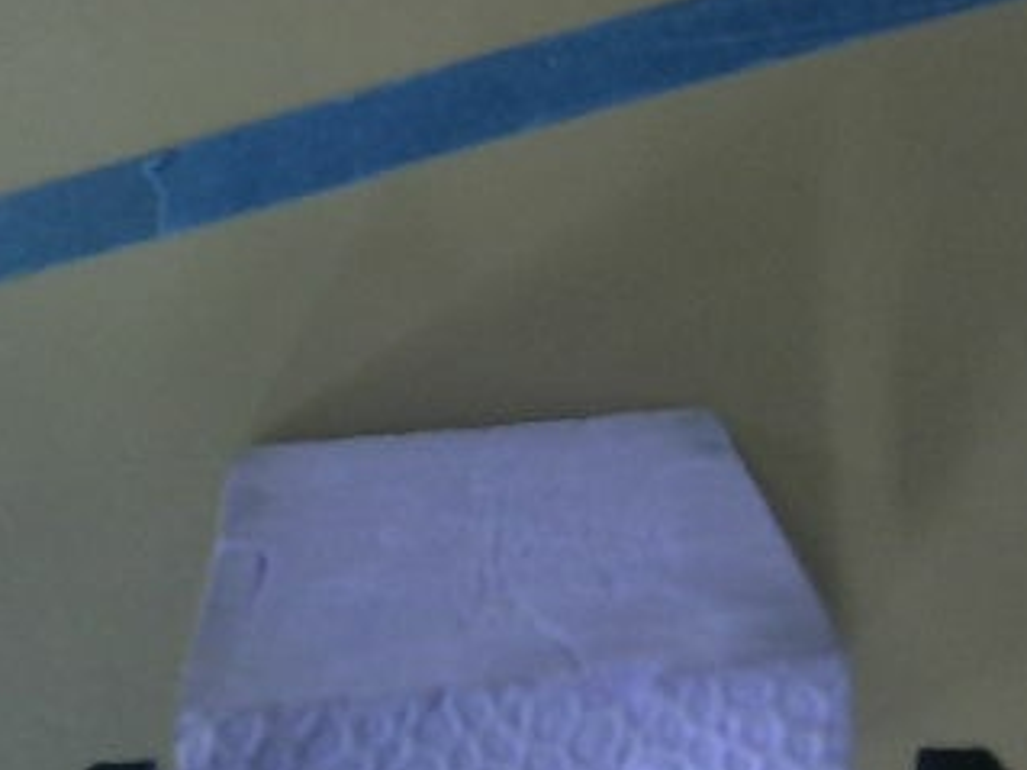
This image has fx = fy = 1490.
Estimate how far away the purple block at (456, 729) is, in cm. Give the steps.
Real span ≈ 5.5 cm
Edge pixels: (178, 729), (848, 729)
Span in the image = 848 − 178 = 670 px
Depth = focal length × real span ÷ span in the image = 1490 × 5.5 ÷ 670 = 12.2 cm
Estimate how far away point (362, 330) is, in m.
0.180
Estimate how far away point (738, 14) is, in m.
0.171
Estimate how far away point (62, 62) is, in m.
0.171
